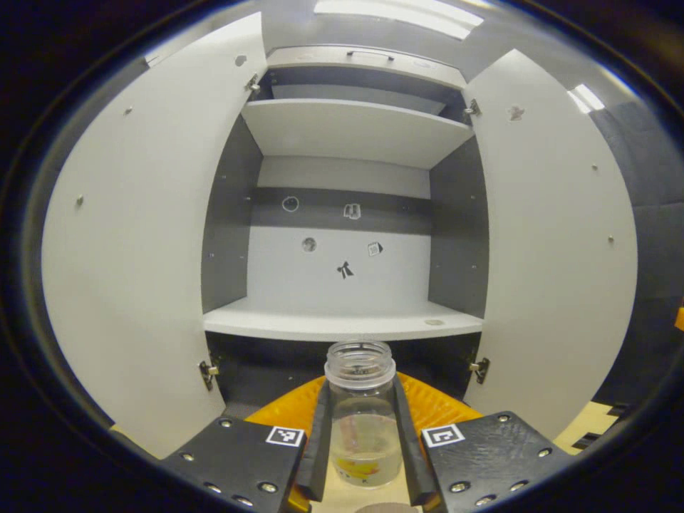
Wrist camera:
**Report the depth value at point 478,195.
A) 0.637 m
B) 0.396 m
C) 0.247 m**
B)

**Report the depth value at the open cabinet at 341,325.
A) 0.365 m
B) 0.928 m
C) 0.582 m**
A)

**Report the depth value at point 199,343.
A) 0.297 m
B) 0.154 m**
A)

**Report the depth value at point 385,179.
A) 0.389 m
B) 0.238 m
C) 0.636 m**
C)

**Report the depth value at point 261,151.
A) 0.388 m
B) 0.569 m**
B)

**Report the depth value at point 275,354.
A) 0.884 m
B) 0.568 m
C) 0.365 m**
B)

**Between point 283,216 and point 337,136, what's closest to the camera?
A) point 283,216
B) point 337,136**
B)

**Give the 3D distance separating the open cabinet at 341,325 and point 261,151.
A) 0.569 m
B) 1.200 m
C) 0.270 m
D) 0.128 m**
A)

